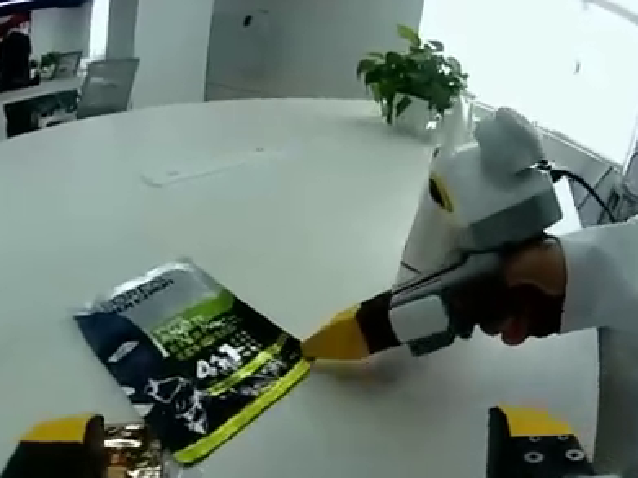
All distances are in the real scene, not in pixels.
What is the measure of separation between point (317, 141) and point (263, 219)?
409 mm

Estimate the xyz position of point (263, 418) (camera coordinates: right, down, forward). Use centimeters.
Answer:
(-3.2, 10.6, 18.2)

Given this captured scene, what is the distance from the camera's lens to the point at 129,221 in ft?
1.127

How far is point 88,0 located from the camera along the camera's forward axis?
129.15 inches

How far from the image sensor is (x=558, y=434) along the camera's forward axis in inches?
2.82

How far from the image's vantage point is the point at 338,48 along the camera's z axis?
2516 mm

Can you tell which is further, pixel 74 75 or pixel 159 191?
pixel 74 75

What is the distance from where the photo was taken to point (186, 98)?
2681mm

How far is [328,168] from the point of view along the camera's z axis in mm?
589

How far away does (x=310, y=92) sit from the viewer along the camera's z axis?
2.788 meters

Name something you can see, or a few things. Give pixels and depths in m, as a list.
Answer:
- small gold foil packet [132, 475]: 0.127 m
- potted plant [413, 75]: 0.933 m
- pale upright tube [433, 217]: 0.260 m

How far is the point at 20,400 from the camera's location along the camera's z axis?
0.454ft

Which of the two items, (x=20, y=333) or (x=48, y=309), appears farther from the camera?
(x=48, y=309)

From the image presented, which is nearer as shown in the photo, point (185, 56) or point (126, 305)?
point (126, 305)

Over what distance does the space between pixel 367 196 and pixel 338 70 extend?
2467mm

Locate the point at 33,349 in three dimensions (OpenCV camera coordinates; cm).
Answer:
(-20.5, 7.8, 17.4)

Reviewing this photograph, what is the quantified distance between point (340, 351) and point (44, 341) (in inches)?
8.41

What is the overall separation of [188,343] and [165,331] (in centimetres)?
2.0
